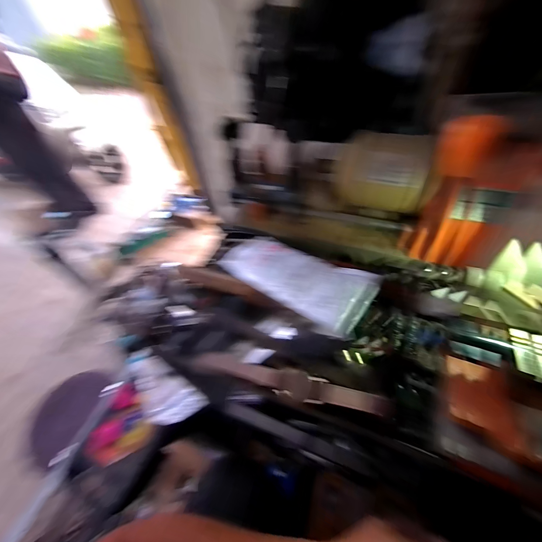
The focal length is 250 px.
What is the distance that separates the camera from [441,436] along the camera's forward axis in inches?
9.68

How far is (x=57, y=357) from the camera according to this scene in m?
1.305

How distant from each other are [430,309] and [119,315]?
1.370 metres

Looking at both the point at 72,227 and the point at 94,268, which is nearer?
the point at 94,268

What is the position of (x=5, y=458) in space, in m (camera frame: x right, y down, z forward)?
(-1.089, 0.770, 1.044)

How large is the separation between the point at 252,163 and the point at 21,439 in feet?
4.481

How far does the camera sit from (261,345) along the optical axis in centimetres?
33.4

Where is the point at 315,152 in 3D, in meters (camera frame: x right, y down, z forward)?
(0.068, -0.184, 0.395)

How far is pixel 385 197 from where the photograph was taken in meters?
0.361

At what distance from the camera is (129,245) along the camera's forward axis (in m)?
1.594

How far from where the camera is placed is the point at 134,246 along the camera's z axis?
1622mm

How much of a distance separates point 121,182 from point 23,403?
1.866m

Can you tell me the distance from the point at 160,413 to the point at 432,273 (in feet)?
1.906

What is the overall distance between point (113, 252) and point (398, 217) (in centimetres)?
161.1

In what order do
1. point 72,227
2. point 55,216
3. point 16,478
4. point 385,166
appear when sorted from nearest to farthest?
1. point 385,166
2. point 16,478
3. point 55,216
4. point 72,227

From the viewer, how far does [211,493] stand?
20.83 inches

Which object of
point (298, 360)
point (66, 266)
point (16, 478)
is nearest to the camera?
point (298, 360)

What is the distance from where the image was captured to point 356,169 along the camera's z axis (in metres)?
0.359

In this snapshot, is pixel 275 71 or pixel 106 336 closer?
pixel 275 71

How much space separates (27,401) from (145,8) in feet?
5.169

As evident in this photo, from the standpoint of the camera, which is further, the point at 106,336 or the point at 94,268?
the point at 94,268

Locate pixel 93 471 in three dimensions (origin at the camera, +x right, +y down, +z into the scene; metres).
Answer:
(-0.502, 0.569, 0.722)

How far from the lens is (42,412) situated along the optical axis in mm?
963
